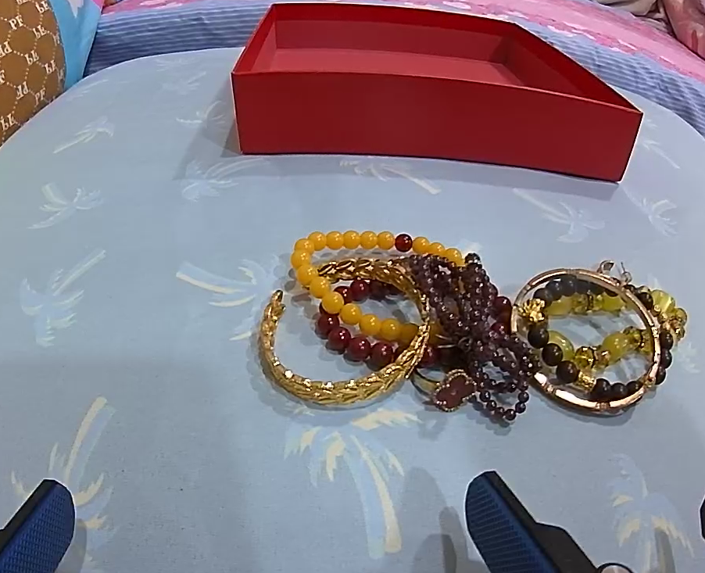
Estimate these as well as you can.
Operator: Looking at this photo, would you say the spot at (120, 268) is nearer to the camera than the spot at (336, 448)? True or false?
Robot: false
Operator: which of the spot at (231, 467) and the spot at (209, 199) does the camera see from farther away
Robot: the spot at (209, 199)
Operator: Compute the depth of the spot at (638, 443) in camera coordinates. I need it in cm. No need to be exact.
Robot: 14 cm
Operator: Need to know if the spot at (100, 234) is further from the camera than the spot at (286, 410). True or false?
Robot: true
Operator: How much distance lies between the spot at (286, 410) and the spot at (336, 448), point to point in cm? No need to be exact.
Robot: 2 cm
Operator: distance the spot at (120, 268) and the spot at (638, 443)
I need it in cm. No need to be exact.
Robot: 21 cm
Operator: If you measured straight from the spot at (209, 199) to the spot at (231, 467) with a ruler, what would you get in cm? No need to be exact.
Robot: 14 cm
